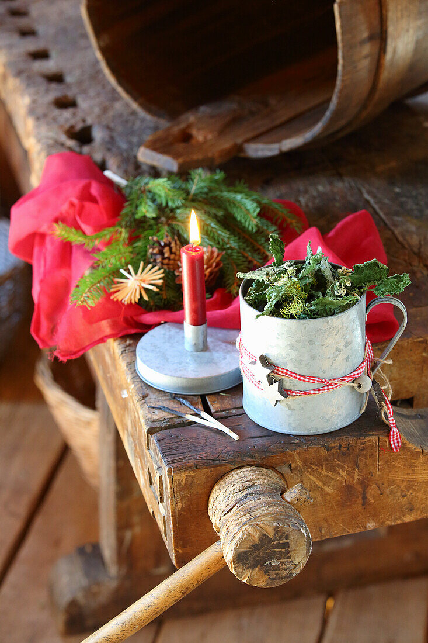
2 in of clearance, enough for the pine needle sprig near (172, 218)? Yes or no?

No

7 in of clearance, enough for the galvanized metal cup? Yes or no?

Yes

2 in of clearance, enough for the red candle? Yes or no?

Yes

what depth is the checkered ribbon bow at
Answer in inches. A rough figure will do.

31

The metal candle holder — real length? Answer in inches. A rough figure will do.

4

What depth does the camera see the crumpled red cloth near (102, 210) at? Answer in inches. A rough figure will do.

42

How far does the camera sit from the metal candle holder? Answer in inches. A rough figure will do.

35

